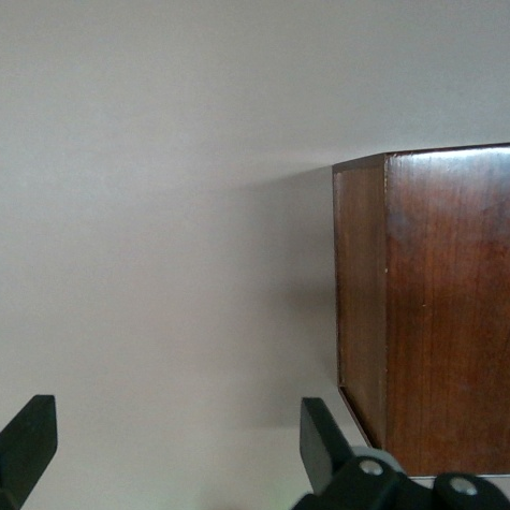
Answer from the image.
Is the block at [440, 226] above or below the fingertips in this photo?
above
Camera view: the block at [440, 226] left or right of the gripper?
right
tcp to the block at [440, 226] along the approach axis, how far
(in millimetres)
240 millimetres
